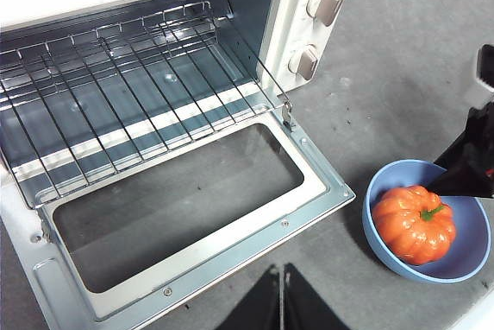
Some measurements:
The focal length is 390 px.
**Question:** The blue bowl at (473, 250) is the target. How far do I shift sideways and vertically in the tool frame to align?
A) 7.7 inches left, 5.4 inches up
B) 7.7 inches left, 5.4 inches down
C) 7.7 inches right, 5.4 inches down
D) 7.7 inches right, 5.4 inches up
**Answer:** C

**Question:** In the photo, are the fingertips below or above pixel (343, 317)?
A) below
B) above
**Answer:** B

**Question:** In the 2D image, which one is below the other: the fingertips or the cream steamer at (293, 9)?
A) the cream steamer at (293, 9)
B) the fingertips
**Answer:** B

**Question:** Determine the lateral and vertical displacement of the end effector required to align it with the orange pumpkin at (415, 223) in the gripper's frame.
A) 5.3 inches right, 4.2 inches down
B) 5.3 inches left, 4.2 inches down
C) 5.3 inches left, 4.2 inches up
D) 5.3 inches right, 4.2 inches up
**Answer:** A

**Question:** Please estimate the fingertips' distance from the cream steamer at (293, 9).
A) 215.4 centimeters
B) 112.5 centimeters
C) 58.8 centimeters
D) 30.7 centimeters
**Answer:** D

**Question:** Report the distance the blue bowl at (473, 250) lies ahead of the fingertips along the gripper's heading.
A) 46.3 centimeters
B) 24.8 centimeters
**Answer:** B

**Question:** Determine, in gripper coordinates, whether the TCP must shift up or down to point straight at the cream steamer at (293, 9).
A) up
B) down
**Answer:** A

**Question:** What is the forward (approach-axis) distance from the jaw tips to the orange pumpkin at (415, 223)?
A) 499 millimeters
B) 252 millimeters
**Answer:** B

